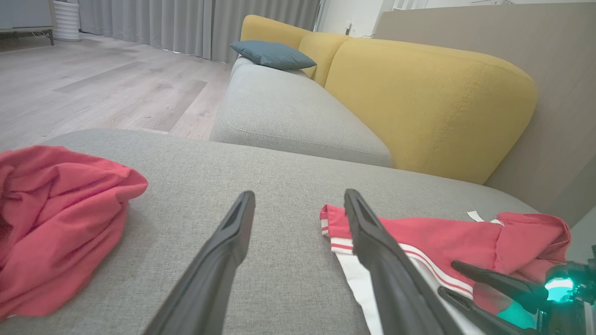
The camera's distance to the garment at <443, 237> comes out to 27.7 centimetres.
Measured from the camera, the spot at <111, 33> is 282.8 centimetres away.
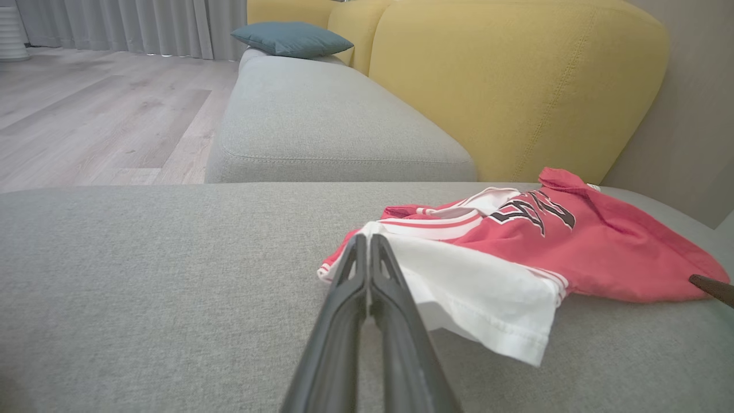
The camera's distance to the white sleeve at <476, 286> comes out to 13.4 centimetres.
Measured from the camera, the blue pillow at <292, 38> is 133.5 centimetres away.
